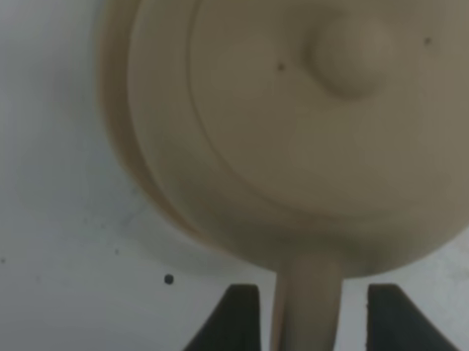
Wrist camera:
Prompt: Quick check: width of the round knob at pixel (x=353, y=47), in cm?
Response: 1.9

